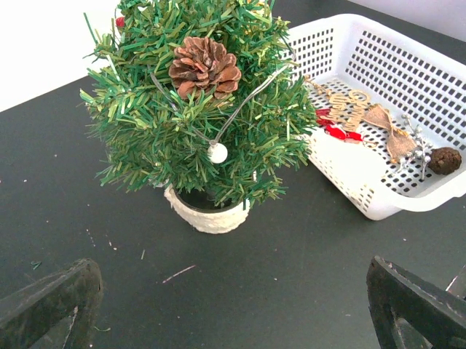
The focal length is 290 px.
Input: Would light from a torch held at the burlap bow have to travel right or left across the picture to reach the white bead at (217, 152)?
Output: left
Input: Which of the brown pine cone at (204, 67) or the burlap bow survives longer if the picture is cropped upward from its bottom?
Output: the brown pine cone
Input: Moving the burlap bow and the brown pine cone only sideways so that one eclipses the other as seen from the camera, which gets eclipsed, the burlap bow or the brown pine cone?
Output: the burlap bow
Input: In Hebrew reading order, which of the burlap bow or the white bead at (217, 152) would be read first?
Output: the burlap bow
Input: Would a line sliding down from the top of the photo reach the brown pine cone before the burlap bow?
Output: yes
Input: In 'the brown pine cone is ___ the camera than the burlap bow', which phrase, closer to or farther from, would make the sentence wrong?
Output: farther from
